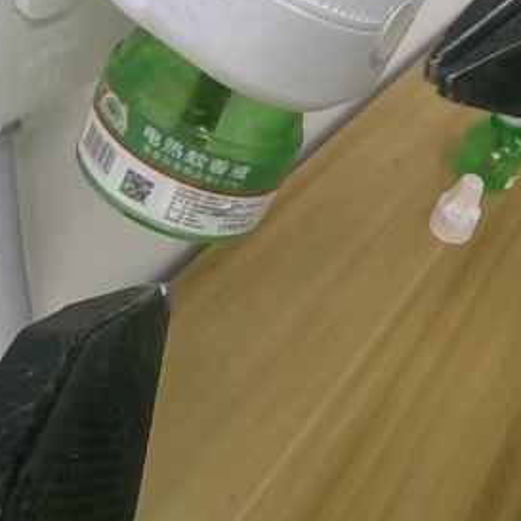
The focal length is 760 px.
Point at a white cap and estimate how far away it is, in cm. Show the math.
Position in the image: (455, 216)
Opposite edges: (444, 241), (473, 175)
Apparent size = sqrt((473 - 444)**2 + (241 - 175)**2) = 72 px
Real size ~ 4.2 cm
Depth = focal length * real size / apparent size = 760 * 4.2 / 72 = 44.3 cm
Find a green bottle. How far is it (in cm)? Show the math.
Position in the image: (184, 153)
Opposite edges: (95, 101), (272, 195)
Apparent size = sqrt((272 - 95)**2 + (195 - 101)**2) = 200 px
Real size ~ 4.4 cm
Depth = focal length * real size / apparent size = 760 * 4.4 / 200 = 16.7 cm
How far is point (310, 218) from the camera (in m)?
0.43
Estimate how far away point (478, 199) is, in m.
0.44
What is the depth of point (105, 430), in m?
0.08
